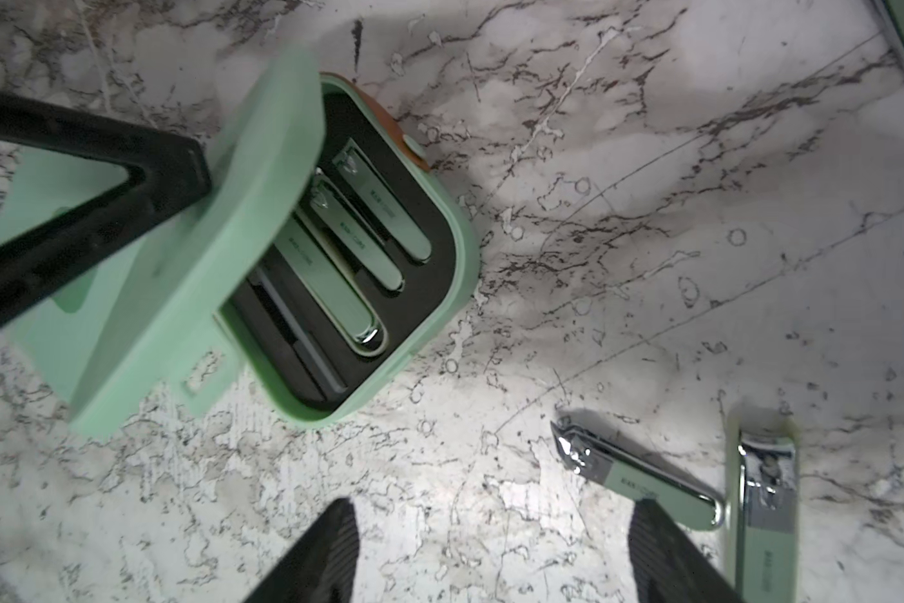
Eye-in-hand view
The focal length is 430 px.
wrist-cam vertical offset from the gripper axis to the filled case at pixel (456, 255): Up: 2.5 centimeters
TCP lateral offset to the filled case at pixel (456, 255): Left: 1.6 centimeters
